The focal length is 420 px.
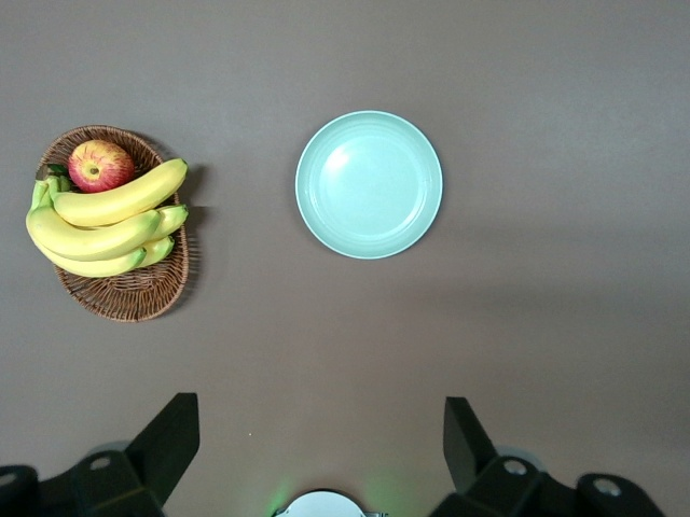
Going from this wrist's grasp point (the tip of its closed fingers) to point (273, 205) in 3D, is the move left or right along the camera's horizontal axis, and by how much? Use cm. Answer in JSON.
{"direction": "left", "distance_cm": 9.7}

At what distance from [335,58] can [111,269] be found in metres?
0.408

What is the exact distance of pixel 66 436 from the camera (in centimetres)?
70.2

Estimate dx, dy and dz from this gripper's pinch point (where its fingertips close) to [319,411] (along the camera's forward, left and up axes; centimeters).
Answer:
(50.6, 3.6, -17.7)

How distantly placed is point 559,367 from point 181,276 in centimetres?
58.1

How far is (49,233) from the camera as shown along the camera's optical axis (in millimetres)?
521

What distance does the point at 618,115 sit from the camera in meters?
0.556

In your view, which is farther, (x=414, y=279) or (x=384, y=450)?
(x=384, y=450)

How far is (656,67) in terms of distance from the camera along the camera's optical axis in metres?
0.542

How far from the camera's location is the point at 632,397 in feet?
2.110

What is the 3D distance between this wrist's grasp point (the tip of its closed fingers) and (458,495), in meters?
0.084

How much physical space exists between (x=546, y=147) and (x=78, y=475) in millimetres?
613

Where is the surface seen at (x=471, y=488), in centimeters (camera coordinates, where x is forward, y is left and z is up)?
(9.5, -2.8, -5.2)

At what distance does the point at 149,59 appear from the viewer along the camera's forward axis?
0.563m

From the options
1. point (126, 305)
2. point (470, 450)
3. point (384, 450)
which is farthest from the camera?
point (384, 450)

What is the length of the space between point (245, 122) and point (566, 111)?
17.18 inches

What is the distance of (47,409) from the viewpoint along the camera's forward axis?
2.267ft

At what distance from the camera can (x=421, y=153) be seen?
1.849ft

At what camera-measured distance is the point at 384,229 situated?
596 mm

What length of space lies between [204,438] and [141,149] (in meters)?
0.467

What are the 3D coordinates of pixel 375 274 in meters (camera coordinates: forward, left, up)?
(0.616, -0.040, -0.016)

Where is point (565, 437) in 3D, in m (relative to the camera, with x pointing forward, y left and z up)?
(0.662, -0.347, -0.279)

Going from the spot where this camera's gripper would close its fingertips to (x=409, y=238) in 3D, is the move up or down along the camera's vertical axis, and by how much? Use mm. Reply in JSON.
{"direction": "up", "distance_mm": 96}

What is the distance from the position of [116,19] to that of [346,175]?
0.368 m

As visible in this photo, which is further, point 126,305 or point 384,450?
point 384,450

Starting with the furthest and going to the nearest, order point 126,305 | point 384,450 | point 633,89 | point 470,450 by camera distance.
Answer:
point 384,450, point 126,305, point 633,89, point 470,450

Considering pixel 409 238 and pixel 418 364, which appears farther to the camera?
pixel 418 364
